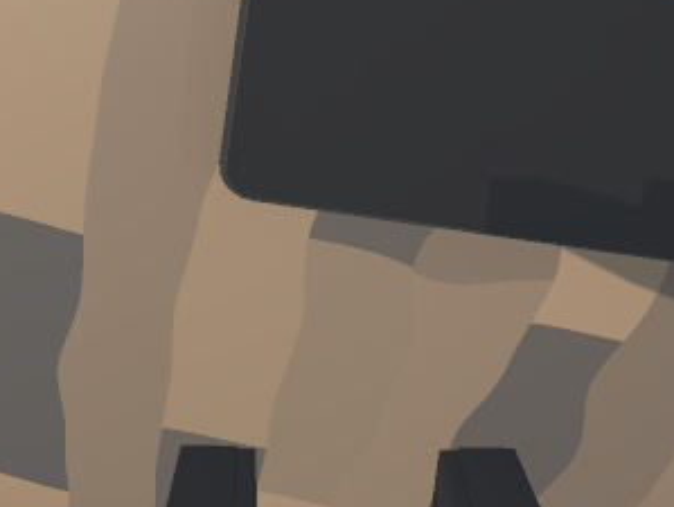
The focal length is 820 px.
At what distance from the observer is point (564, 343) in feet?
0.844

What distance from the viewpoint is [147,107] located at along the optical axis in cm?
20.7

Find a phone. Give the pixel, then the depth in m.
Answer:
(530, 93), 0.201 m

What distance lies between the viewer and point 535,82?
0.199 meters

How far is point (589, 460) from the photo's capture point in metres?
0.287

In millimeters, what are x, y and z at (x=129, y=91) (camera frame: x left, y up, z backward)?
(53, 41, -205)

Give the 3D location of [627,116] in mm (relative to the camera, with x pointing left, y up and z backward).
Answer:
(-70, 34, -205)

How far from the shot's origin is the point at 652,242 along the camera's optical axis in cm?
22.7

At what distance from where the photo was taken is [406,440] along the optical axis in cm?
27.9

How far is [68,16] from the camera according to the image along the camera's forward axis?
0.632ft

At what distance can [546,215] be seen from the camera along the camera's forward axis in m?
0.221
